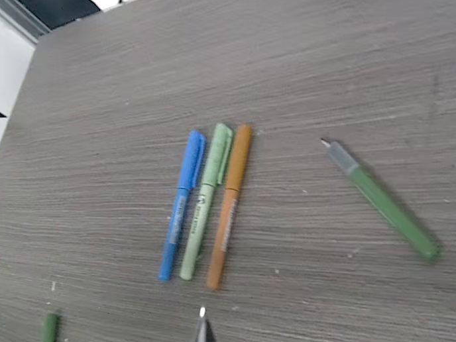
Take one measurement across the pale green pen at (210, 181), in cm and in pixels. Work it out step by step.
Physical size ≈ 13.7 cm
Edge pixels: (185, 279), (226, 125)
Size in pixels = √((226 − 185)² + (279 − 125)²) = 159 px
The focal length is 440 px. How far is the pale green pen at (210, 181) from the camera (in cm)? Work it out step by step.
Distance from the camera = focal length × physical size ÷ size in pixels = 440 × 13.7 ÷ 159 = 37.9 cm
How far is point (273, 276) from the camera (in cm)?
34.0
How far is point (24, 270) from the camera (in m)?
0.53
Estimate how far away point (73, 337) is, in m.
0.44
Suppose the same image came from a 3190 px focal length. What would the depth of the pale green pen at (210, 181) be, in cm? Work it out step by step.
Distance from the camera = focal length × physical size ÷ size in pixels = 3190 × 13.7 ÷ 159 = 274.9 cm
